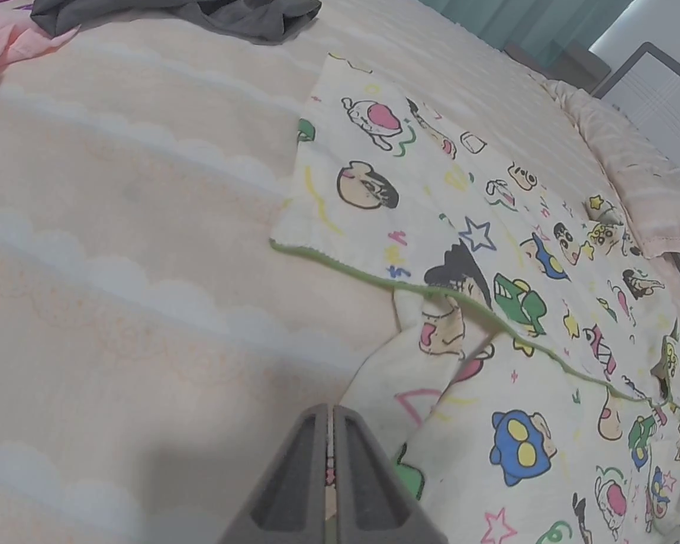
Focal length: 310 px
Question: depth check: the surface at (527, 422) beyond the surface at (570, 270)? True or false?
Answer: false

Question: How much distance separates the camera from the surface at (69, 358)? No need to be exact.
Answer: 8 cm from the camera.

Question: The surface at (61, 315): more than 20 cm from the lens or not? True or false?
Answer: false

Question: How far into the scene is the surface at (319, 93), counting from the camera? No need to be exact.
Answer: Roughly 21 cm from the viewpoint.

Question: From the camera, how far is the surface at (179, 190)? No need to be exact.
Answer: Depth: 13 cm.

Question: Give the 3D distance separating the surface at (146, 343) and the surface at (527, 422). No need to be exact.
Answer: Looks like 19 cm.

